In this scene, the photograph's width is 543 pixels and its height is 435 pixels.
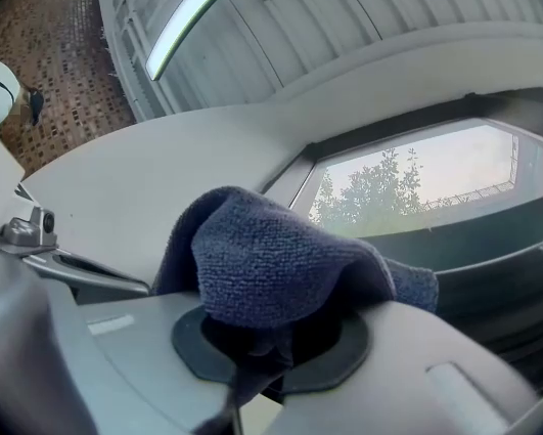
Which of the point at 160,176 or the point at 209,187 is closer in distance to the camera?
the point at 160,176

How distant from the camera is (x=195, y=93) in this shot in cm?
116.9

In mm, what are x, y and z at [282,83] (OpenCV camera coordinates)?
(75, -941, 867)

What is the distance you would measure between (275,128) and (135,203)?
584 mm

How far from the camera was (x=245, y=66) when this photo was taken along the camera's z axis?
865mm

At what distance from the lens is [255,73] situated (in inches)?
34.77

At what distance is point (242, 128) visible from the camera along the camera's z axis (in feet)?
1.441

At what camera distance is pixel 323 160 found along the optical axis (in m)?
0.784

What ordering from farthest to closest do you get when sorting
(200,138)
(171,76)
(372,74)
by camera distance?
(171,76) > (372,74) > (200,138)

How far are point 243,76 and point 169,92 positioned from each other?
0.710m

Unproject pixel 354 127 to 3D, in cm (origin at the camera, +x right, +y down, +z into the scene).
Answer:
(43.1, -46.1, 66.7)

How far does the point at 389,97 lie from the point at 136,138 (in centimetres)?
95.7

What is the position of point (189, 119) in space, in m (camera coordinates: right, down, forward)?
(-0.193, -0.224, 0.297)

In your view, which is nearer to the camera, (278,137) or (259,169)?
(259,169)

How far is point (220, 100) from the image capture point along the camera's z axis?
1.133 m

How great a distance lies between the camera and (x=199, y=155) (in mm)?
316

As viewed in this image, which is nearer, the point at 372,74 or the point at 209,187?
the point at 209,187

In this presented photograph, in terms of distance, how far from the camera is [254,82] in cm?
93.3

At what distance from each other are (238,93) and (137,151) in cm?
121.4

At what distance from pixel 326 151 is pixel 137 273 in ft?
2.915

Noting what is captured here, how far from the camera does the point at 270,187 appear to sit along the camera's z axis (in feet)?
1.459

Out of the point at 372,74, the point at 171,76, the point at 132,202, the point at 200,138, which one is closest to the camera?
the point at 132,202

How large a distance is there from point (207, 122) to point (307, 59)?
94.6cm
